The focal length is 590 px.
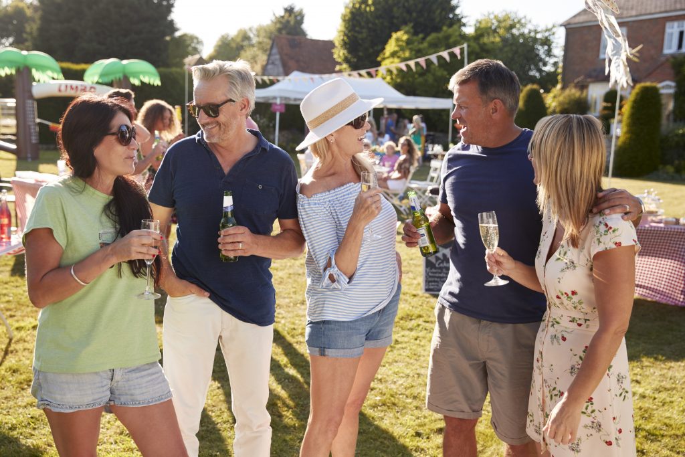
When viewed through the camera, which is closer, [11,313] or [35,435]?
[35,435]

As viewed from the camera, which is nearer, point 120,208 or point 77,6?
point 120,208

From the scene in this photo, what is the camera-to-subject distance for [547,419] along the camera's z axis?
2.47 m

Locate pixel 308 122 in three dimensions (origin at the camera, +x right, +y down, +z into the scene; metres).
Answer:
(-0.15, -0.48, 2.70)

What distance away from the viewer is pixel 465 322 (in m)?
2.89

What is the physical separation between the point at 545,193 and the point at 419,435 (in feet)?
7.39

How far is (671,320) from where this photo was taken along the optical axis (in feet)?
21.4

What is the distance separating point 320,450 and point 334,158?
1.26 metres

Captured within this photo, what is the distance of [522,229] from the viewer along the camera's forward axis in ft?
9.16

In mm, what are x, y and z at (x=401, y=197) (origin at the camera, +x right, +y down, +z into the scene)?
(1266, -665, 12852)

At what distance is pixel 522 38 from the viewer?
158 feet

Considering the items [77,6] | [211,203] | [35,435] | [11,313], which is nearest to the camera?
[211,203]

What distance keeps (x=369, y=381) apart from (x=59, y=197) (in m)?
1.55

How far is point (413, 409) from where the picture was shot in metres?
4.35

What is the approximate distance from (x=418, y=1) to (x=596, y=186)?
3684 cm

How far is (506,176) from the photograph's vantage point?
111 inches

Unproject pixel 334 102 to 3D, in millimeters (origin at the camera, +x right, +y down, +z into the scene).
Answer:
(-34, -555, 2611)

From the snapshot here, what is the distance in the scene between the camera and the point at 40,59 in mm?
18859

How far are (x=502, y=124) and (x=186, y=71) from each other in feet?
65.5

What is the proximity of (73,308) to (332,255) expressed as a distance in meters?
1.01

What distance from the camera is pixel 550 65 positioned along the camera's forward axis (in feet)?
165

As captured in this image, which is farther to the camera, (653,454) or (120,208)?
(653,454)

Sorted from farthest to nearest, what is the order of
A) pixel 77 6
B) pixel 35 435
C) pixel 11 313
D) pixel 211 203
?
pixel 77 6 > pixel 11 313 > pixel 35 435 > pixel 211 203
